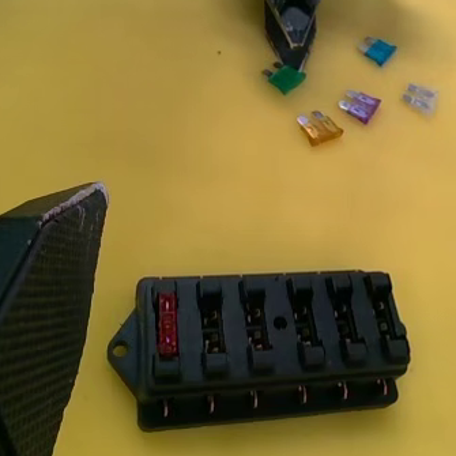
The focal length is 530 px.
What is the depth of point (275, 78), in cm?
27.3
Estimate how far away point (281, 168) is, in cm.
24.5
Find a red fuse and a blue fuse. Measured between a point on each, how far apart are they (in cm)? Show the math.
Red fuse: pixel (168, 338), depth ≈ 16.5 cm
Blue fuse: pixel (376, 51), depth ≈ 30.6 cm
Gap across the image ≈ 15.4 cm
Depth gap = 30.6 − 16.5 = 14.1 cm
Straight-line distance = √(gap across the image² + depth gap²) = √(15.4² + 14.1²) = 20.9 cm
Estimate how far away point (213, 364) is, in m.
0.16
